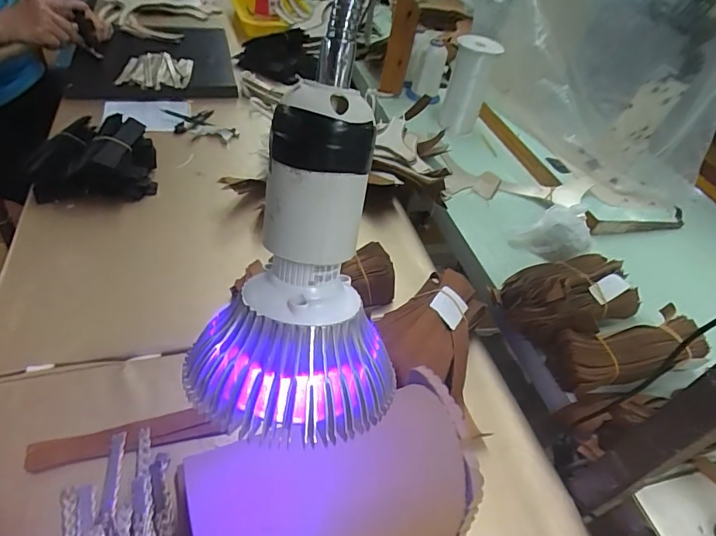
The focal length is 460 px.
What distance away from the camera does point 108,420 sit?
0.422 m

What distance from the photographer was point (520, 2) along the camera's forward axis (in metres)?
0.778

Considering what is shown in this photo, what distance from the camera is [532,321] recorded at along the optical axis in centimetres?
48.4

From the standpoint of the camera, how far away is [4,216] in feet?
3.919

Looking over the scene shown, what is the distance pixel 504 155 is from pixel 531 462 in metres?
0.508

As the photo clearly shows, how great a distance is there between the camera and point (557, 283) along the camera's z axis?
511 millimetres

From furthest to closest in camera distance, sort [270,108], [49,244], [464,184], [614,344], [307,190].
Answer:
[270,108], [464,184], [49,244], [614,344], [307,190]

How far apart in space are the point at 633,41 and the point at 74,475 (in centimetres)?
87.0

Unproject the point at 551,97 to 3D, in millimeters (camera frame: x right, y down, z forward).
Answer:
(320, -281, 758)

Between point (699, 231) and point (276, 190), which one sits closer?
point (276, 190)

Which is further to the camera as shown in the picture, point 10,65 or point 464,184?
point 10,65

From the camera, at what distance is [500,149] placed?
31.11 inches

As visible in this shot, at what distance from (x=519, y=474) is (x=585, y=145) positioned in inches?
21.37

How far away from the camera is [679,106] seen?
2.239 ft

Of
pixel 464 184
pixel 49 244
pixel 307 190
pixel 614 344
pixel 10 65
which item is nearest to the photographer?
pixel 307 190

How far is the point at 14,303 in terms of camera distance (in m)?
0.503

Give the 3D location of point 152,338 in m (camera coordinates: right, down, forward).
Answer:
(-0.225, 0.077, 0.502)

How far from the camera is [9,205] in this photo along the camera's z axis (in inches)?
45.72

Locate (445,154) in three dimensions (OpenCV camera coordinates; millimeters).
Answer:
(136, -176, 711)

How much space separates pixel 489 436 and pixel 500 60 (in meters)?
0.564

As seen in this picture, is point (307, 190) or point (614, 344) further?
point (614, 344)

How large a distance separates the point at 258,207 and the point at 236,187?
0.043 metres

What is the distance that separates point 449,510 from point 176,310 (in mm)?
364
